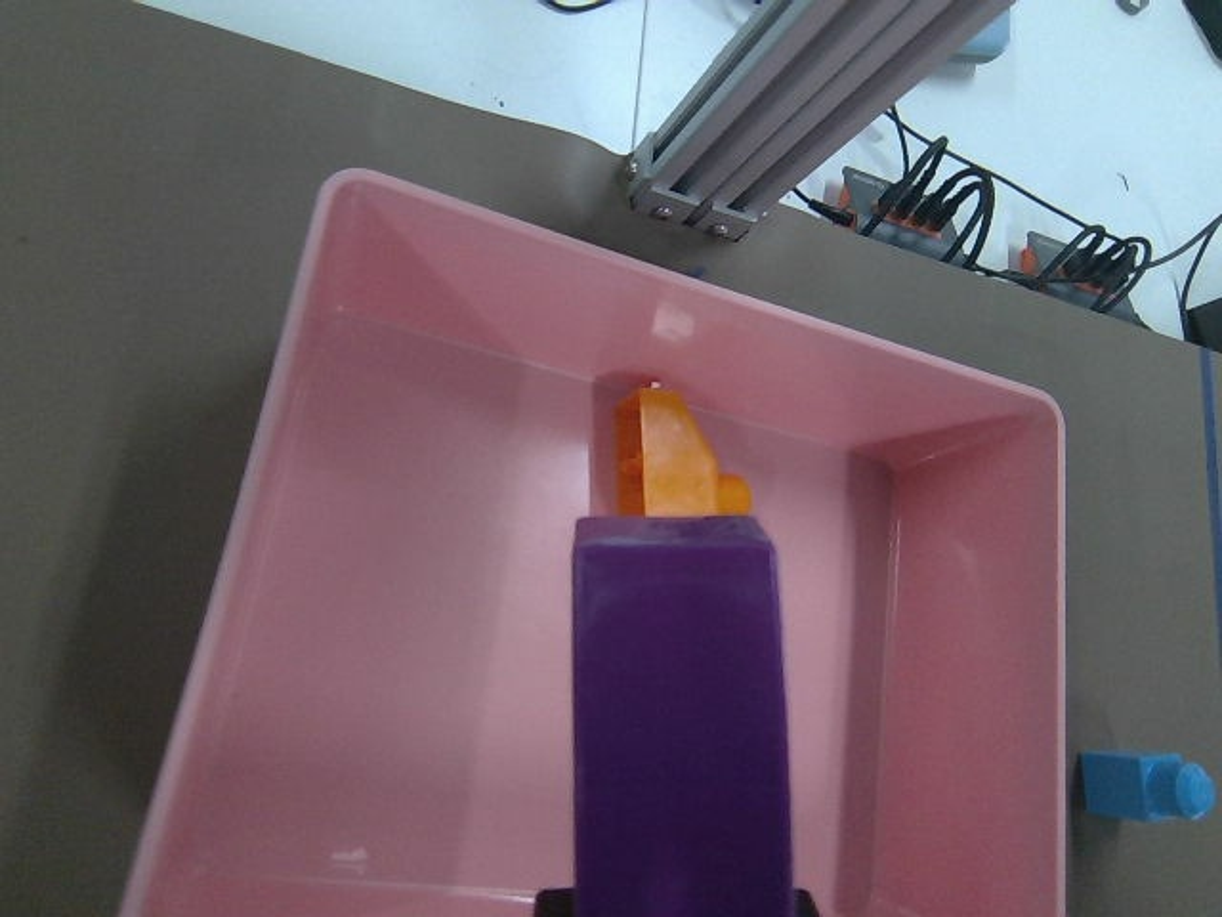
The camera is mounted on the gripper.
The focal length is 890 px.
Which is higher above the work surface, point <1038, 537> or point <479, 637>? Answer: point <1038, 537>
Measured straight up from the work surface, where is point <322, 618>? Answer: 0 millimetres
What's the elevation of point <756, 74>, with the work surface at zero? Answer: 118 millimetres
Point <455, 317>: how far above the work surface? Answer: 25 millimetres
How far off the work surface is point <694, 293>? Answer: 98 millimetres
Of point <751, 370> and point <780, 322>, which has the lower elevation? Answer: point <751, 370>
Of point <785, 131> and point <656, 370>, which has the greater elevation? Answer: point <785, 131>
